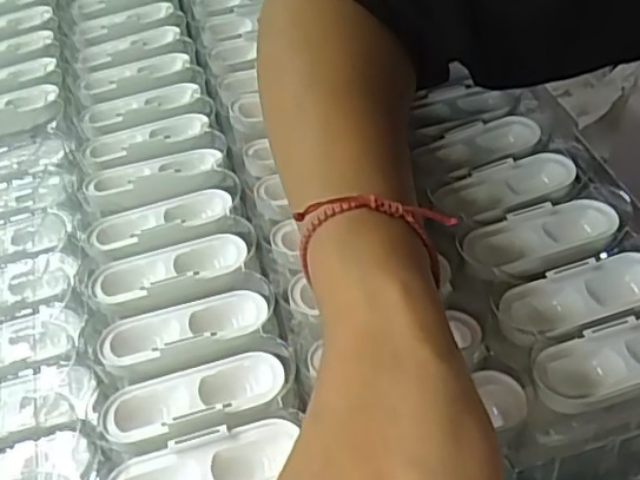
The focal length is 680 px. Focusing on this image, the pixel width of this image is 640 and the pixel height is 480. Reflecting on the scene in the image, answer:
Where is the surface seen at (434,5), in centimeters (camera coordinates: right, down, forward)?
(4.5, -9.3, 27.0)

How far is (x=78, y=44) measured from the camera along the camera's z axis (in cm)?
42.3

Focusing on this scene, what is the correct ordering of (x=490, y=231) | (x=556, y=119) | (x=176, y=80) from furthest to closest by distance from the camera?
(x=176, y=80) > (x=556, y=119) > (x=490, y=231)

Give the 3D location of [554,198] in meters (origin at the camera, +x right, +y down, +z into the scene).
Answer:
(0.104, -0.018, 0.306)

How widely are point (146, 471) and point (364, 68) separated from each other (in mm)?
163

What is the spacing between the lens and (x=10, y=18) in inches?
17.57

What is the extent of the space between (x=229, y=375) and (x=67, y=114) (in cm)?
19.5

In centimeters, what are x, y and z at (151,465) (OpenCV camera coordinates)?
(-5.6, 7.5, 22.7)

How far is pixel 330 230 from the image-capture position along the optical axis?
20.3 cm

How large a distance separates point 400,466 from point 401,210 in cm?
8.8

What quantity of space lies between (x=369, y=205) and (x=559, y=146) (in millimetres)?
148

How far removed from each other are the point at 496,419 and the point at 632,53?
6.09 inches

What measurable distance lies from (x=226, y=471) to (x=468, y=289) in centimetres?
13.1

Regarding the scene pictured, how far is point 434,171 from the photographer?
0.324 m

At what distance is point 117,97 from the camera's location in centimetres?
38.1

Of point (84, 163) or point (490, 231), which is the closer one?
point (490, 231)

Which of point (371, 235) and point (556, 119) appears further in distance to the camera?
point (556, 119)

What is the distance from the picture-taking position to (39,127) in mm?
381

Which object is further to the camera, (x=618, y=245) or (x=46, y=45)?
(x=46, y=45)

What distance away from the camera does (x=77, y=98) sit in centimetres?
38.0

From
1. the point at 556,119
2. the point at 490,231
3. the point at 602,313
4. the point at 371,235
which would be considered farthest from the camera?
the point at 556,119

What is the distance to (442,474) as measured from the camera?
0.135 meters

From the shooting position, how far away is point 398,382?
158 mm
